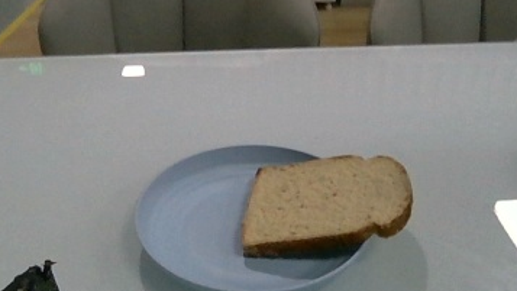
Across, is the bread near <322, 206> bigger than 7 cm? yes
